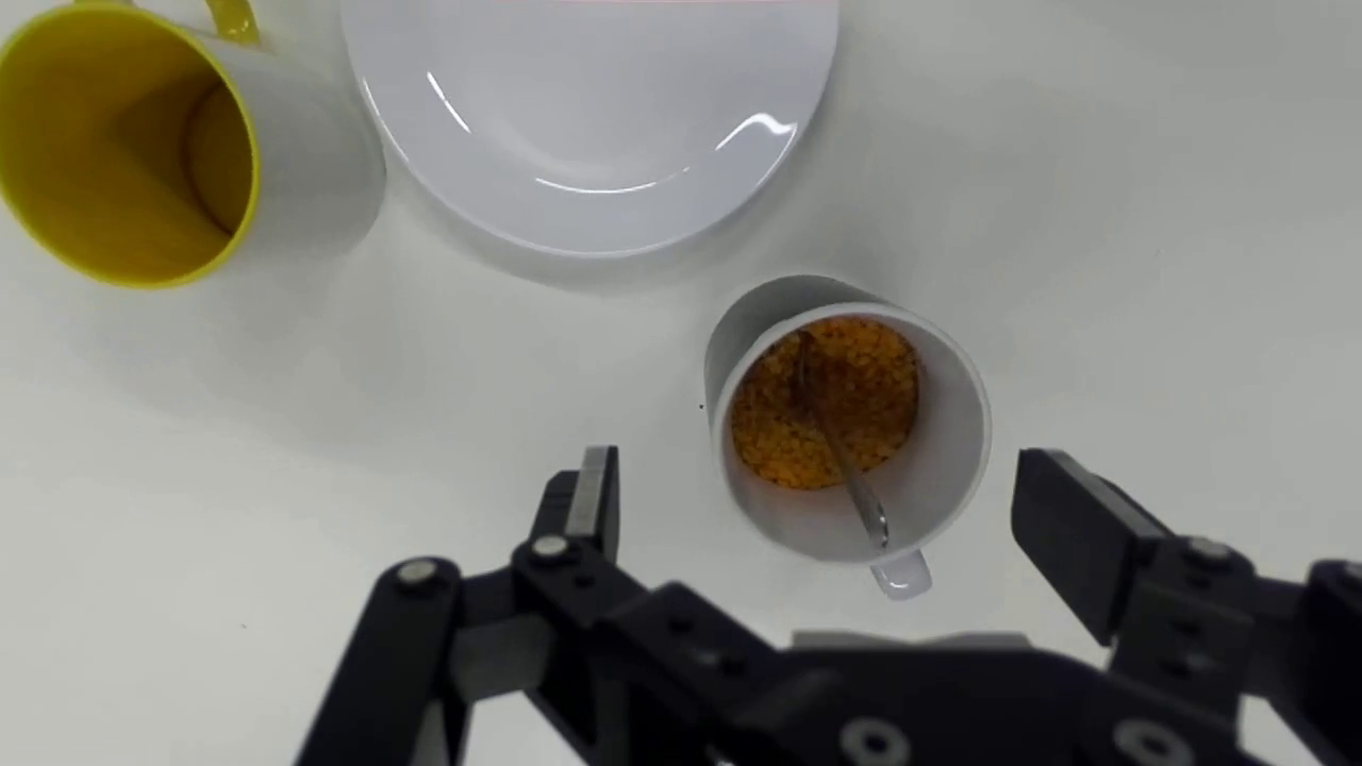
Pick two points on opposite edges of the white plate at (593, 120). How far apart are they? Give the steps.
Actual span ~ 16.8 cm
Edges: (382, 128), (804, 128)
Apparent span = 804 - 382 = 422 px
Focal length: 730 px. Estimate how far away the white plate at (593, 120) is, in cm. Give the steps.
Depth = focal length * actual span / apparent span = 730 * 16.8 / 422 = 29.1 cm
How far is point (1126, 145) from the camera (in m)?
0.30
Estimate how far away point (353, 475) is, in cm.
34.1
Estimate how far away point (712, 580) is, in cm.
35.2
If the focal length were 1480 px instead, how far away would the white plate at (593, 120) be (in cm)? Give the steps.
Depth = focal length * actual span / apparent span = 1480 * 16.8 / 422 = 58.9 cm
